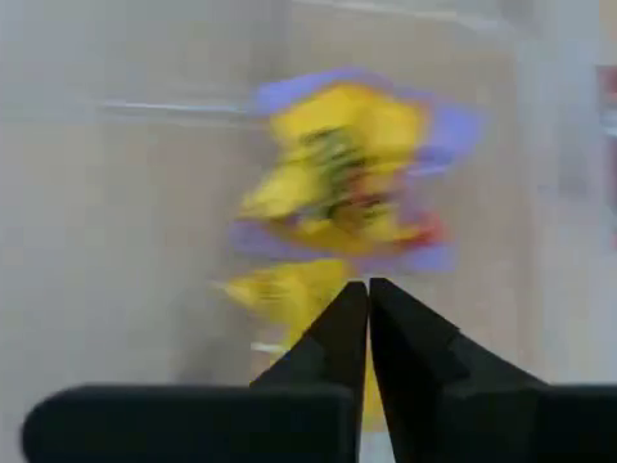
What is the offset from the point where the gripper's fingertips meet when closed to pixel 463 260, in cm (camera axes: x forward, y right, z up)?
(5.8, 4.7, 0.7)

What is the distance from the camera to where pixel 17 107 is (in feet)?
0.53

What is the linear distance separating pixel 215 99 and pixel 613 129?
17.6 cm

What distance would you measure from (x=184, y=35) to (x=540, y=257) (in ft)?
0.57

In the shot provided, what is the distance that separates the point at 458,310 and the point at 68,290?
14.5cm

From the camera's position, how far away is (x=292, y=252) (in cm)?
16.0

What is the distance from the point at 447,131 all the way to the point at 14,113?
0.17m

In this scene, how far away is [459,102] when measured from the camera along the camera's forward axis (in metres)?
0.18

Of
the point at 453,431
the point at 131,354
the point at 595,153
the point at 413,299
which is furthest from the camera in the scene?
the point at 595,153

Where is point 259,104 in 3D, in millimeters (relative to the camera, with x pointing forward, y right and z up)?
(169, -20, 51)

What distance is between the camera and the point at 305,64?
0.17m

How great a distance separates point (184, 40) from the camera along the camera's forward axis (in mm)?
171

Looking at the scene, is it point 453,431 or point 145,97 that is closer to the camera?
point 453,431

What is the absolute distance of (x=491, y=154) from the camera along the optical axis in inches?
6.89

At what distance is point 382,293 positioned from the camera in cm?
9.3

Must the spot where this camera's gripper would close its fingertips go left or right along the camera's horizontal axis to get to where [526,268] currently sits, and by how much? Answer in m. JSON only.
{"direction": "right", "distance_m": 0.074}

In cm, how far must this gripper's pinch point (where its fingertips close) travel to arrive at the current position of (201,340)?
7.3

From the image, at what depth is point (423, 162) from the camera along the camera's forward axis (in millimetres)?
171

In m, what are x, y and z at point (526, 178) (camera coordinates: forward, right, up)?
(0.175, 0.094, 0.023)

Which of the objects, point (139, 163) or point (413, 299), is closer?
point (413, 299)

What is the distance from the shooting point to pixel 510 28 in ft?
0.61

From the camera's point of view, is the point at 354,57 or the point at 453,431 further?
the point at 354,57

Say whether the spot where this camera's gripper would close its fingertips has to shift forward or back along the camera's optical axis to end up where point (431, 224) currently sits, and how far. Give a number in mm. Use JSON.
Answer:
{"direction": "forward", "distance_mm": 59}

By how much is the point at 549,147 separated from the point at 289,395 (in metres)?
0.19

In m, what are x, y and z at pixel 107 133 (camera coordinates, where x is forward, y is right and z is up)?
(0.162, -0.076, 0.037)

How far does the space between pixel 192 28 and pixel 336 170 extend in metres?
0.09

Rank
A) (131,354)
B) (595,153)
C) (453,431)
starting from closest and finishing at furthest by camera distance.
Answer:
(453,431) → (131,354) → (595,153)
